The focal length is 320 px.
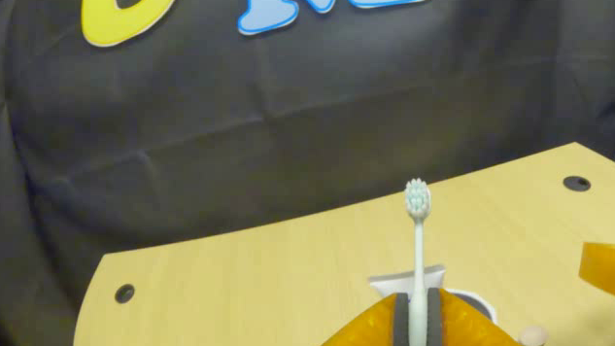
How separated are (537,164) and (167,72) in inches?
31.74

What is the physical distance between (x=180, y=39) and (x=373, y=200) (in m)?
0.541

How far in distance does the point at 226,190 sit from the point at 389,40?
50.1 centimetres

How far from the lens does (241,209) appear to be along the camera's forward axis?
718 mm

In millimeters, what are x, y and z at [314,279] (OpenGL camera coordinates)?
(1, -168, -419)

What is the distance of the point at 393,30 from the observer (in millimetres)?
547

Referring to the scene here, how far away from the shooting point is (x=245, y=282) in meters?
0.448

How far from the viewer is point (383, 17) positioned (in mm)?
535

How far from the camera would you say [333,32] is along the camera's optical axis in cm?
55.7

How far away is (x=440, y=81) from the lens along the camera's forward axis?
58.9 cm

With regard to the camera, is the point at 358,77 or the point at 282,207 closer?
the point at 358,77

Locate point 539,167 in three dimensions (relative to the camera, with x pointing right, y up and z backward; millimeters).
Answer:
(451, 10, -487)

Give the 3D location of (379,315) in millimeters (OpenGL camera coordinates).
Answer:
(23, -62, -105)

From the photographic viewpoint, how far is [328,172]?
684 millimetres

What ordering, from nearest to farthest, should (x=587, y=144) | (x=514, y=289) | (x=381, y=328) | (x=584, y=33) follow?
(x=381, y=328)
(x=514, y=289)
(x=584, y=33)
(x=587, y=144)

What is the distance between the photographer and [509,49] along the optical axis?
52.5 cm

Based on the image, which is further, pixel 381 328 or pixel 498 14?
pixel 498 14

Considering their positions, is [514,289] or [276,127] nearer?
[514,289]

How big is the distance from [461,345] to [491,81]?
0.680m

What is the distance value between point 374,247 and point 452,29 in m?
0.513

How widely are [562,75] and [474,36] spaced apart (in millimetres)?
248

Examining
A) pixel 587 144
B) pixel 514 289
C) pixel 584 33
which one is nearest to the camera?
pixel 514 289

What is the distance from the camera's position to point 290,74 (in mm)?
597
